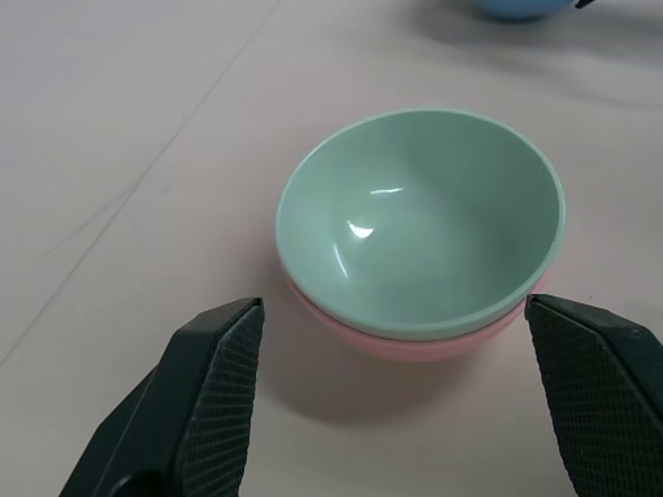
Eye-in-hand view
Operator: Is the point at column 237, row 31 farther from the camera than the point at column 456, row 182, or is it the other way around? Answer in a sentence.
Robot: Ranking the point at column 237, row 31 and the point at column 456, row 182 by depth, the farther comes out as the point at column 237, row 31.
Operator: Let me know the depth of the point at column 225, row 52. Answer in a sentence.
Robot: In camera coordinates, the point at column 225, row 52 has a depth of 18 inches.
Operator: Give the depth of the point at column 115, row 302 relative to the camera. Answer in a sentence.
Robot: The camera is separated from the point at column 115, row 302 by 12 inches.
